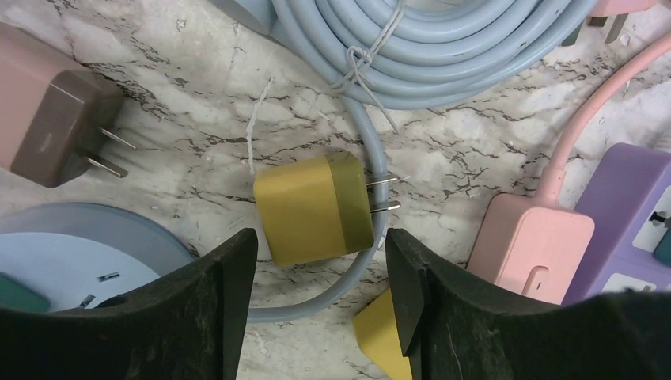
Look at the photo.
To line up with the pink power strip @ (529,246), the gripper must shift right.
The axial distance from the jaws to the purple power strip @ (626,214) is 0.016 m.
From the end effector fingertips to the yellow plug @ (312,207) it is 0.017 m.
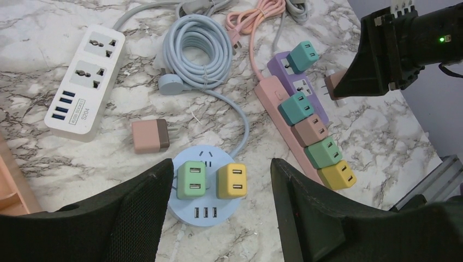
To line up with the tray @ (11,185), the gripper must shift left.
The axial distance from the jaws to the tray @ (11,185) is 0.029 m.
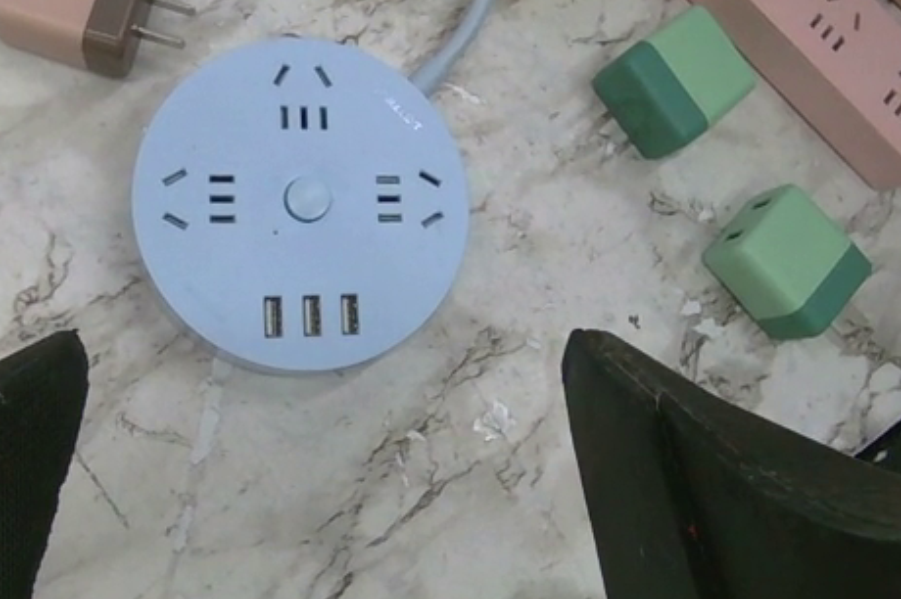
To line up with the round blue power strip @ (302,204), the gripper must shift left.
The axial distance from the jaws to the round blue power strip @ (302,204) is 0.099 m.
